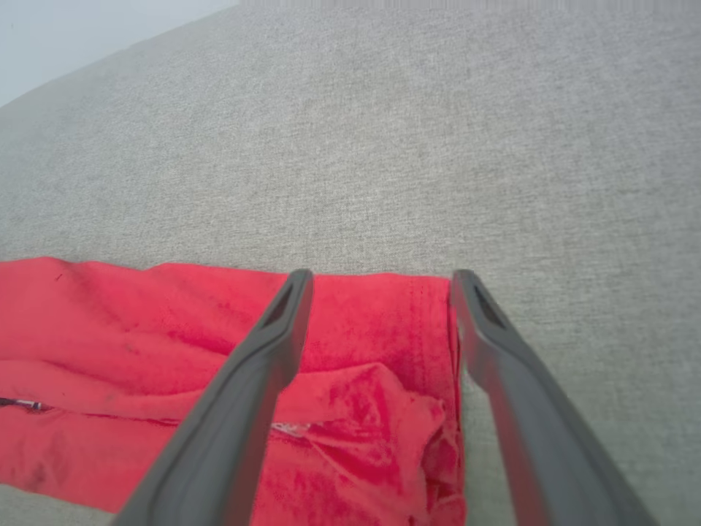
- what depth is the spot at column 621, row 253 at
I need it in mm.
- The depth is 139 mm.
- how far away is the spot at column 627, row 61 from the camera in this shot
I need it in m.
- Approximately 0.171 m.
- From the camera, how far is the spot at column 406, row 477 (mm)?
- Depth: 129 mm.
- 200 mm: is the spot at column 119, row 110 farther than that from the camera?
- yes
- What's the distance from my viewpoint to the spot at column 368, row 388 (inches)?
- Maybe 5.6 in.
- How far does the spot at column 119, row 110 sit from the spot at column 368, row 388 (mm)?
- I'd say 353 mm.
